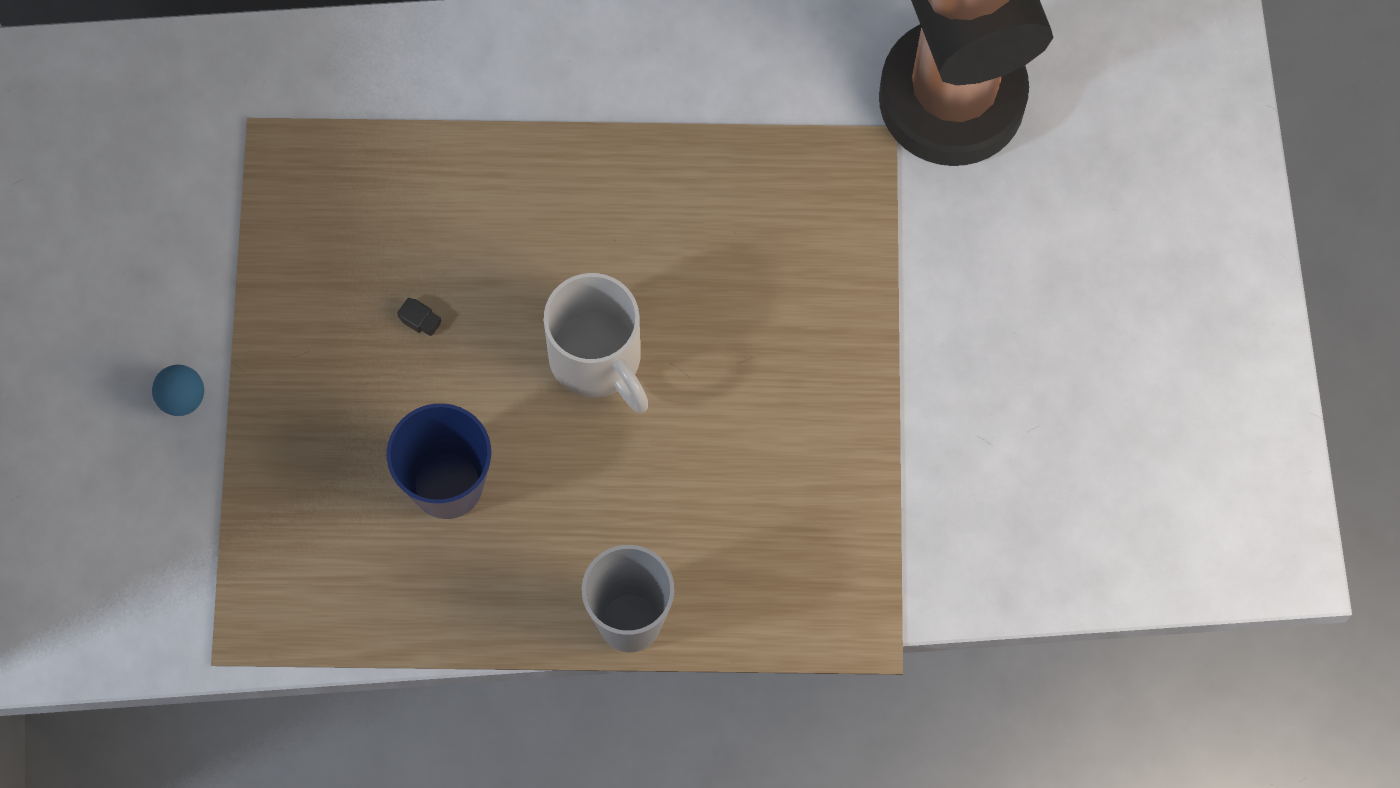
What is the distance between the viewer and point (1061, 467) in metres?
2.22

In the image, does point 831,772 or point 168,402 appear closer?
point 168,402

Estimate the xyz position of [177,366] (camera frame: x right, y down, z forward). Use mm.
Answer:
(-401, -21, 2205)

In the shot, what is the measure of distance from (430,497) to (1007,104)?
1.807ft

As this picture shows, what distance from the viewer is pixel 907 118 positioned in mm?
2269

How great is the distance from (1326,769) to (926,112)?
34.18 inches

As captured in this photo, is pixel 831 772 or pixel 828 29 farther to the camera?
pixel 831 772

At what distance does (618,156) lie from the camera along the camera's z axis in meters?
2.29

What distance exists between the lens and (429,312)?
223.8 centimetres

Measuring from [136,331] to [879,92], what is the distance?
0.62 meters

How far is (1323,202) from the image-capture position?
9.646 feet

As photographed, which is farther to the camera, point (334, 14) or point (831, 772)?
point (831, 772)

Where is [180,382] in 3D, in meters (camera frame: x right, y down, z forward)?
(-0.397, -0.009, 2.194)

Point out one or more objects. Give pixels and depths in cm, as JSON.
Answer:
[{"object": "mug", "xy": [595, 338], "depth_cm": 224.2}, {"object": "cup", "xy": [440, 459], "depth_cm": 221.0}]

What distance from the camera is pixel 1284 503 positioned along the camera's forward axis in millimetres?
2211

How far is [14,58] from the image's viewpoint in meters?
2.32

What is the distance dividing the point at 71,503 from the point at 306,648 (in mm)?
218

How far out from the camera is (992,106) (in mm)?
2273
